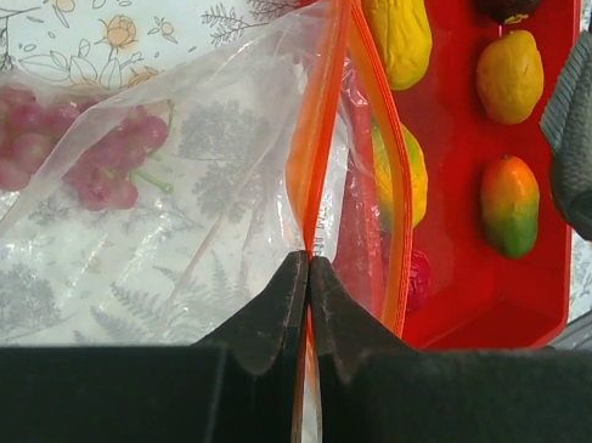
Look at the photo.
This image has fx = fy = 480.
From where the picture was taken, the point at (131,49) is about 30 centimetres away.
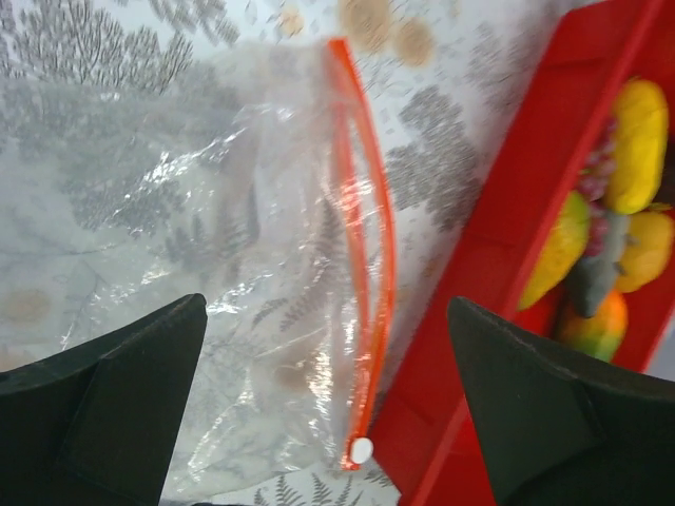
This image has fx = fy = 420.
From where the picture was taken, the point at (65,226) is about 20 centimetres away.
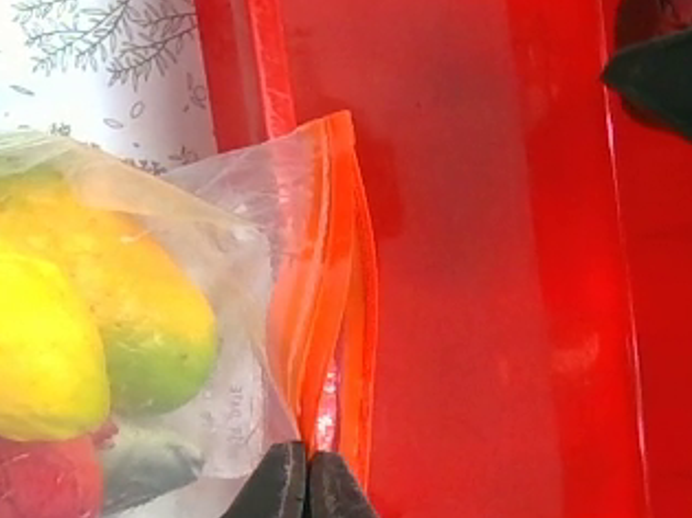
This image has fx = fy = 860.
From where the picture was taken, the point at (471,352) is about 45 centimetres away.
